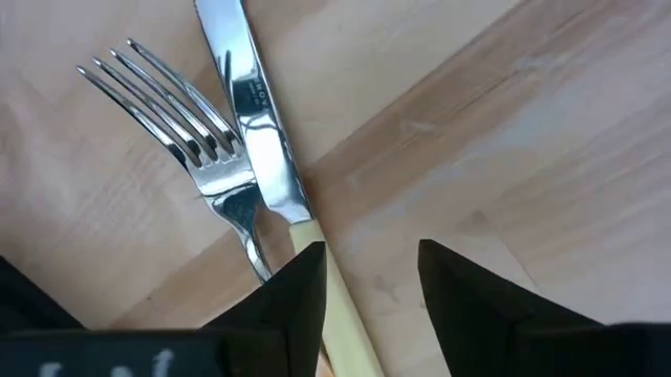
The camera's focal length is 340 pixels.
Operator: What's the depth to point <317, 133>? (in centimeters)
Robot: 11.9
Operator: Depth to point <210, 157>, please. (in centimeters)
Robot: 12.3
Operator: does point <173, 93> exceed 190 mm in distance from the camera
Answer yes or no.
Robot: no
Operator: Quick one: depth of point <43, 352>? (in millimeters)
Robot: 36
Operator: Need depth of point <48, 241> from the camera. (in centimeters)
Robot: 16.3
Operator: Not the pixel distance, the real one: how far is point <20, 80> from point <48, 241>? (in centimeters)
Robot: 7.6
